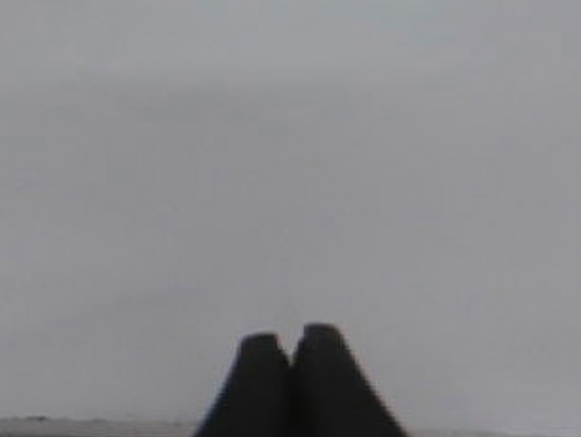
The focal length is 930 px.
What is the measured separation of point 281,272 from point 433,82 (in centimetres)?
4.3

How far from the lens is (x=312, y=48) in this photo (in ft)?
0.542

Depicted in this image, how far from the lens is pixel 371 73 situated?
0.164 m

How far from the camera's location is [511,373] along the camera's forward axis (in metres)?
0.158

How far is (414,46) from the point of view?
0.537 feet

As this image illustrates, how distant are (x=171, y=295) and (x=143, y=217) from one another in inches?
0.58

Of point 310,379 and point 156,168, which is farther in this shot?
point 156,168

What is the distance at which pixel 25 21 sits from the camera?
6.69 inches

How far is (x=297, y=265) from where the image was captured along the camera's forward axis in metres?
0.162

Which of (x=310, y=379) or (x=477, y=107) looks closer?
(x=310, y=379)

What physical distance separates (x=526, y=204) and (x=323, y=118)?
1.50 inches

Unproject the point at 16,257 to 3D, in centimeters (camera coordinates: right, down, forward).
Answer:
(-4.9, 0.7, 16.7)

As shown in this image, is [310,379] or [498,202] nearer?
[310,379]

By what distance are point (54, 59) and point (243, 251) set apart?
0.163ft

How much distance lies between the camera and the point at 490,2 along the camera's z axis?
163mm

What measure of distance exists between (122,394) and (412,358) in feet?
0.164

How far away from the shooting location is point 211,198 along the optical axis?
0.540 ft

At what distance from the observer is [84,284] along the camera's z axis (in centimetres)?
16.5

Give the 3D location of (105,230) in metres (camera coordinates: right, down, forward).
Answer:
(-0.033, 0.002, 0.166)

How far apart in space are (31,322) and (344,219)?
0.189ft

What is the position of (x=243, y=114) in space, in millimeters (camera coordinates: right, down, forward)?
(-8, -19, 165)
